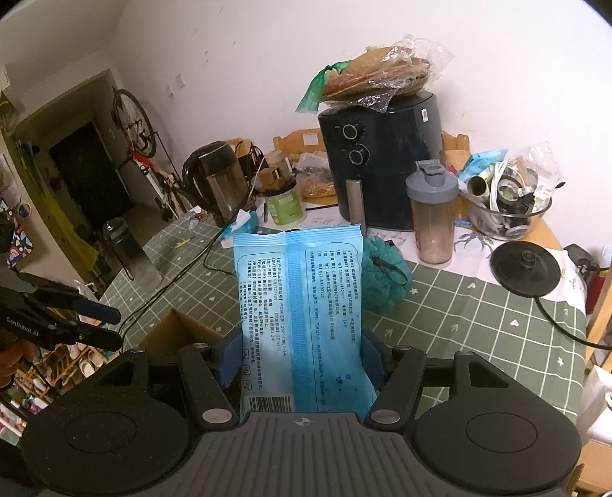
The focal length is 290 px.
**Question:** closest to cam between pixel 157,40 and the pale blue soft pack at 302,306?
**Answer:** The pale blue soft pack at 302,306.

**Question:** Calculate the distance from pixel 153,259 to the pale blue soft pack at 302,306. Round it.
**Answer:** Approx. 0.88m.

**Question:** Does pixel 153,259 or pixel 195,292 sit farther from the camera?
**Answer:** Pixel 153,259.

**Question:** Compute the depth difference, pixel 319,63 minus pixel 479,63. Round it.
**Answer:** Approx. 0.31m.

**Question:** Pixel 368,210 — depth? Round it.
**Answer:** Approx. 0.59m.

